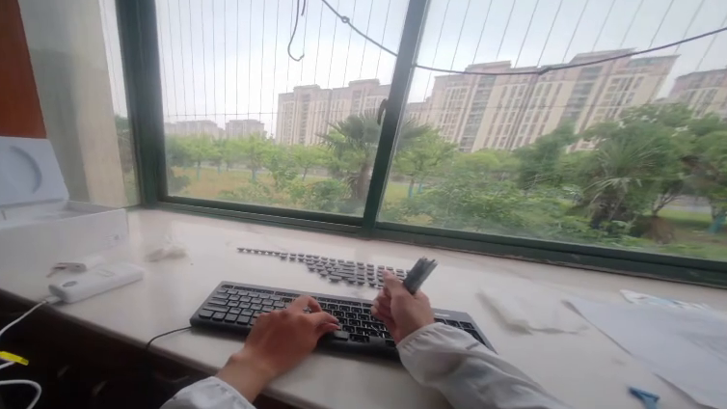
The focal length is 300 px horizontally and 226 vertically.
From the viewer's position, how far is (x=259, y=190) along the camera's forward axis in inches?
246.17

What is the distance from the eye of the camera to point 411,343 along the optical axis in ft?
1.134

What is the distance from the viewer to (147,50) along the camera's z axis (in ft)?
3.208

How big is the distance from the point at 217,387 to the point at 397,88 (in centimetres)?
96.4

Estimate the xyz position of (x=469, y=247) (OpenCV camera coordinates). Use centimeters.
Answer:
(30.3, 17.7, 102.5)

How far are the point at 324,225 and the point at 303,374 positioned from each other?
68.7 cm

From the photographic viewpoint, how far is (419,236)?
40.78 inches

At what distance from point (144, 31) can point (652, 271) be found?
5.796ft

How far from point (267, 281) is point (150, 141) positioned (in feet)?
3.211

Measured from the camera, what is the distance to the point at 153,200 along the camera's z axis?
1089 mm

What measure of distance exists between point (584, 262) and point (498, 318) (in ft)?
1.680

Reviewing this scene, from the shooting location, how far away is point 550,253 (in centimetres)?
100.4

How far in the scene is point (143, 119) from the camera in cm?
103.4

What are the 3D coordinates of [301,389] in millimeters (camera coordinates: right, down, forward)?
(-63, 271, 298)

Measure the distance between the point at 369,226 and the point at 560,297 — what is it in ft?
1.577

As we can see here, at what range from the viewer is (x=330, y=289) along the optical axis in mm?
588

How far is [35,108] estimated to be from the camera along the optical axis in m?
0.588

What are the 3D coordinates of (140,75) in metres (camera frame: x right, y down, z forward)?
(-0.794, -0.632, 0.981)
